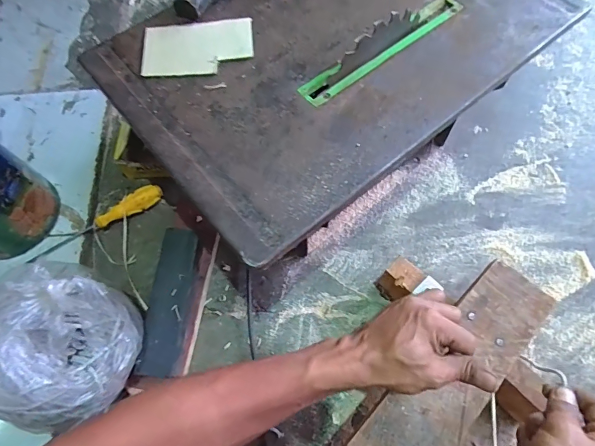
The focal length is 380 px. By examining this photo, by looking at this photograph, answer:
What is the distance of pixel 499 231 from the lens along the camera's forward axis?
0.58 m

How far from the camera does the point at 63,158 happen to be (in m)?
0.66

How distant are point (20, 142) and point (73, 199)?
16.0 centimetres

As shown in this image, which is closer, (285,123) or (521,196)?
(285,123)

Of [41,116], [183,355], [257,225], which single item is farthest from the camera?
[41,116]

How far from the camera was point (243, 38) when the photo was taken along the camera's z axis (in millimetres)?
429

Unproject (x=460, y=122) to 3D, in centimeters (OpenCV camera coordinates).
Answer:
(28.7, -17.7, 66.8)

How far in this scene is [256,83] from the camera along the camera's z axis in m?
0.41

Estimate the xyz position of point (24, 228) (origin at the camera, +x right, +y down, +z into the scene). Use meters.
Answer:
(-0.401, 0.008, 0.556)

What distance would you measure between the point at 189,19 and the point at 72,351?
40.5 centimetres

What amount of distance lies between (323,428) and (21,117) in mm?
727

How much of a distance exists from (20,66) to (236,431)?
3.023 ft

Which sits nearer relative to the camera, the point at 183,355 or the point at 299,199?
the point at 299,199

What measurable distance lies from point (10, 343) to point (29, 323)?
1.06 inches

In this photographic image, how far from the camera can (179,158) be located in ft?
1.20

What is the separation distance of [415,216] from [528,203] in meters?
0.18

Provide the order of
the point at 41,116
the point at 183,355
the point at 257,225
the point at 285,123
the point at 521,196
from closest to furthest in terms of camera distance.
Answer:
1. the point at 257,225
2. the point at 285,123
3. the point at 183,355
4. the point at 521,196
5. the point at 41,116

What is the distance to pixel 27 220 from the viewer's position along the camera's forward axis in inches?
21.57

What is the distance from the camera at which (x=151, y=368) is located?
47.2 cm

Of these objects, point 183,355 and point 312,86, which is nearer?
point 312,86

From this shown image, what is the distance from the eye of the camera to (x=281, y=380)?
0.32 meters

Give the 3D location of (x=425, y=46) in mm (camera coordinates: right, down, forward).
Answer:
(143, -196, 421)

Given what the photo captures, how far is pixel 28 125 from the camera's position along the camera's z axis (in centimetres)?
67.5
